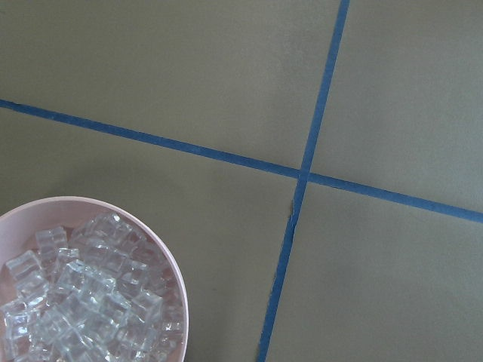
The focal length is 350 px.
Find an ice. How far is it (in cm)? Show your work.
Pixel: (23, 265)
Endpoints: (19, 256), (28, 274)
Span in the image = sqrt((28 - 19)^2 + (274 - 256)^2) = 20 px
Physical span ≈ 1.9 cm
Distance = focal length * physical span / span in the image = 350 * 1.9 / 20 = 33.2 cm
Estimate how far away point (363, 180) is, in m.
0.372
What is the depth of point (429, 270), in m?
0.358
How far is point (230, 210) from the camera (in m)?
0.375
